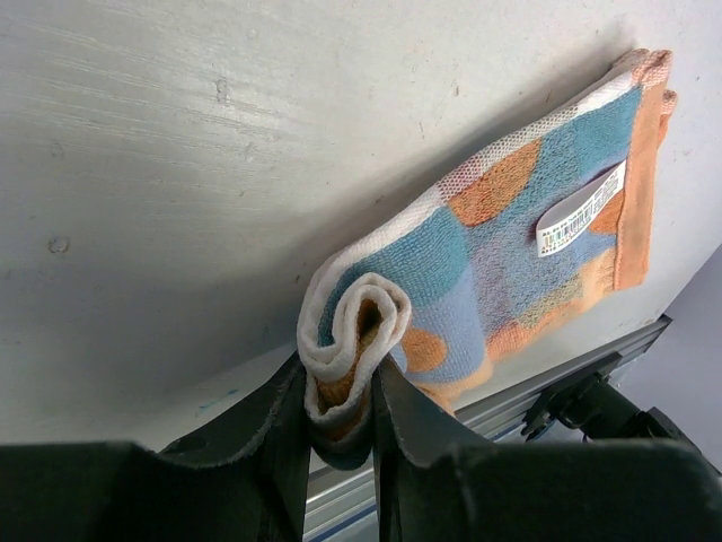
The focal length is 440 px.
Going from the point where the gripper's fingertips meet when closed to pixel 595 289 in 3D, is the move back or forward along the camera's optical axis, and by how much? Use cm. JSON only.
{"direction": "forward", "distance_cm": 7.6}

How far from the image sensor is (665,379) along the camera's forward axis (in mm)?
717

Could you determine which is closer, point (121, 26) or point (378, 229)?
point (121, 26)

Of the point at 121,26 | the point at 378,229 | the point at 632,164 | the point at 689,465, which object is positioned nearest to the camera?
the point at 689,465

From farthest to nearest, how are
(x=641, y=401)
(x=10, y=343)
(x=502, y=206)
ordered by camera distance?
(x=641, y=401) > (x=502, y=206) > (x=10, y=343)

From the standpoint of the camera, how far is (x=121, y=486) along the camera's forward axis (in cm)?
3.7

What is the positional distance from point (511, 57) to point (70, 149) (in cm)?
12.4

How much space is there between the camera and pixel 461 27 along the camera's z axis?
0.119m

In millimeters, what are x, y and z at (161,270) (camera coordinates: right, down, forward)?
(-51, -1, 109)

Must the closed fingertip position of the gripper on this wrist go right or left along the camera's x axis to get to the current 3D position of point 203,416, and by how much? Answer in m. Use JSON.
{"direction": "left", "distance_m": 0.049}

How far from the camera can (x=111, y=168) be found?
3.47 inches

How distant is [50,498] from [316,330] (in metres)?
0.096

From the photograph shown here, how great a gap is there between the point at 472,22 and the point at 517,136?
0.132ft

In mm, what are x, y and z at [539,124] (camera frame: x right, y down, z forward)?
(58, -50, 147)

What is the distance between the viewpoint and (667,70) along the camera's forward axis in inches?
6.45

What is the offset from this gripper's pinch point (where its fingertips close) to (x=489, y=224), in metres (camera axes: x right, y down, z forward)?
(0.051, -0.042, 0.007)

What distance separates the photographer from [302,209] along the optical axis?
0.408 feet

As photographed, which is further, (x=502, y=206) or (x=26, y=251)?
(x=502, y=206)

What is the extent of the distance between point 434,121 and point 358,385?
0.268 ft

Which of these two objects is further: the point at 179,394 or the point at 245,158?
the point at 179,394

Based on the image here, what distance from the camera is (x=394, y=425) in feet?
0.266

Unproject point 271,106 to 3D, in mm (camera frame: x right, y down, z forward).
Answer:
(-22, -39, 101)

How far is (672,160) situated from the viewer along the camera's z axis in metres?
0.280

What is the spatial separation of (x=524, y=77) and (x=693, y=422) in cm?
78.0

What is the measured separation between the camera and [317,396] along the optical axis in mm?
120

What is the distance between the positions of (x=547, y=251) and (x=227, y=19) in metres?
0.142

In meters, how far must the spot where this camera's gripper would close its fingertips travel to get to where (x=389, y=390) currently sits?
0.049
